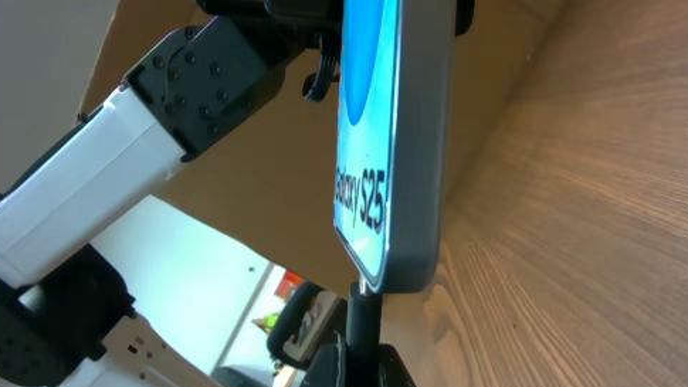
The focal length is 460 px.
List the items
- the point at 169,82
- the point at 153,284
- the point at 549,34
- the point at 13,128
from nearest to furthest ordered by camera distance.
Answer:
the point at 169,82 → the point at 549,34 → the point at 13,128 → the point at 153,284

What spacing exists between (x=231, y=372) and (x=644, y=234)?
2.510 metres

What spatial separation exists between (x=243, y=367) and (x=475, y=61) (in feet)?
7.232

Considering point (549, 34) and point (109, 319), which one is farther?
point (549, 34)

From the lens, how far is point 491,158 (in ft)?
2.572

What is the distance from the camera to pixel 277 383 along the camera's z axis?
89.14 inches

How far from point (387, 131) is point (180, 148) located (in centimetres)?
23.0

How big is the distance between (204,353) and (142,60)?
8.229 ft

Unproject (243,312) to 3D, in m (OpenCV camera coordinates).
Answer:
(-0.529, 0.631, 2.450)

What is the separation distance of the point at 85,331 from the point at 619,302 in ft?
1.349

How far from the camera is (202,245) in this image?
93.60 inches

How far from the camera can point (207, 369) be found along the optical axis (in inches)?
98.78

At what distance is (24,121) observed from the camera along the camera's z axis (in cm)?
206.5

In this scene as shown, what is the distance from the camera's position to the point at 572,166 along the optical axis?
1.709 ft

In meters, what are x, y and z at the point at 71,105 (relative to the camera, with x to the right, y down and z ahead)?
(-1.196, -0.387, 2.064)

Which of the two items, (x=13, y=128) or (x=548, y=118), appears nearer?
(x=548, y=118)

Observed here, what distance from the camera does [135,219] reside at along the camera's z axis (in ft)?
7.665

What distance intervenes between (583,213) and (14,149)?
2.367 metres

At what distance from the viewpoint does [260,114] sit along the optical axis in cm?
88.5

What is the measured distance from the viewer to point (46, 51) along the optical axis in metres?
2.018

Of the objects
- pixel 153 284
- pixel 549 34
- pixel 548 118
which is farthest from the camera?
pixel 153 284

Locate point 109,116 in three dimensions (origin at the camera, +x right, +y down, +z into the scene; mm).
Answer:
(-134, -44, 268)

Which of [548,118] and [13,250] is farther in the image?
[548,118]
